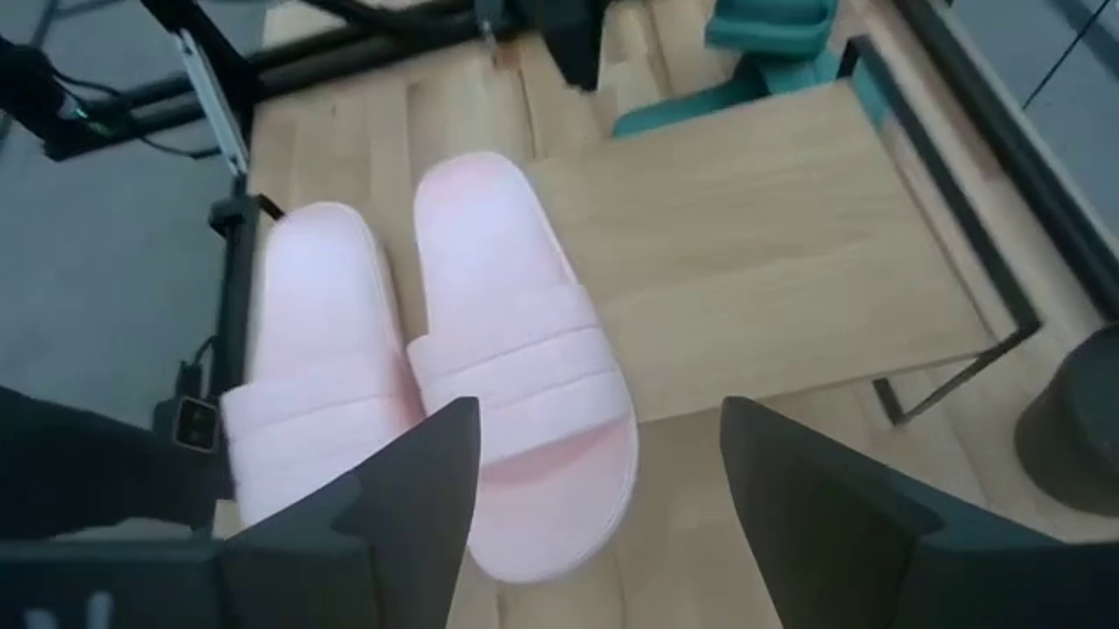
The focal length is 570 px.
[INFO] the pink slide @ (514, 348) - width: 9.4 centimetres
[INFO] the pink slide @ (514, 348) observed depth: 27.3 centimetres
